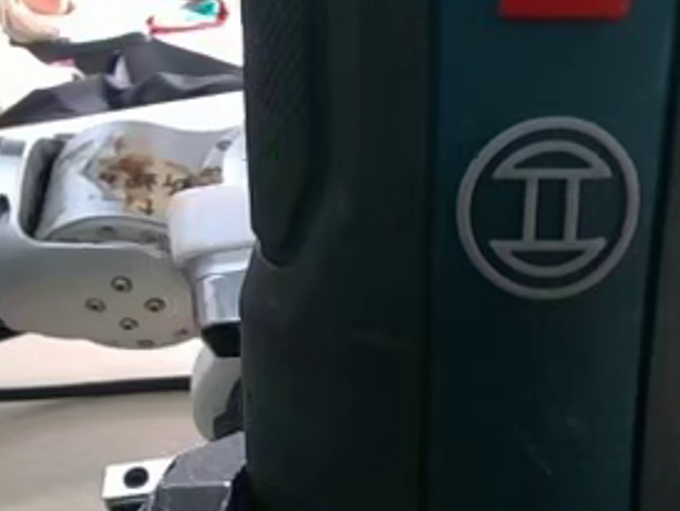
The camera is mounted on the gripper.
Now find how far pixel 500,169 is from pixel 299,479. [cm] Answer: 2.8
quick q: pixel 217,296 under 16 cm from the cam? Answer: No
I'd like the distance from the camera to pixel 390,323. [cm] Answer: 6.4
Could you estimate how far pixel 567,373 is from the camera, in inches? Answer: 2.5
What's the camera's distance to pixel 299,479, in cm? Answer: 7.1
